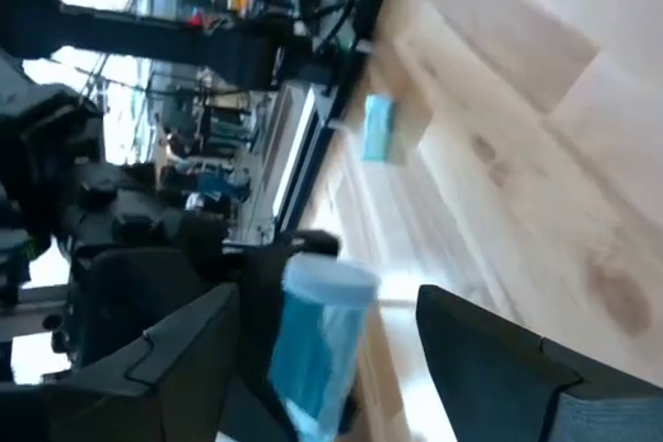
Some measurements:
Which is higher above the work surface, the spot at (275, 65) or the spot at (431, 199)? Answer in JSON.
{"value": "spot at (275, 65)"}

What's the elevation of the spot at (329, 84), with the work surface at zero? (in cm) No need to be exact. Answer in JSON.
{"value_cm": 3}

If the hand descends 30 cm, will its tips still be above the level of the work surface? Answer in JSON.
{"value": false}

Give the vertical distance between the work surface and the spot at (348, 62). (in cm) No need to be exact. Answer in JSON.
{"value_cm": 2}

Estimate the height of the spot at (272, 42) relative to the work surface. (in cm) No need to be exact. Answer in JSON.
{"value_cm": 11}

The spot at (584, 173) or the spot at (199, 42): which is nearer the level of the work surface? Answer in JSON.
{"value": "spot at (584, 173)"}

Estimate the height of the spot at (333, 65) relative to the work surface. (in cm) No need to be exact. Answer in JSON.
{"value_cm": 3}

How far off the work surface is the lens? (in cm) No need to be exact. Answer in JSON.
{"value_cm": 18}

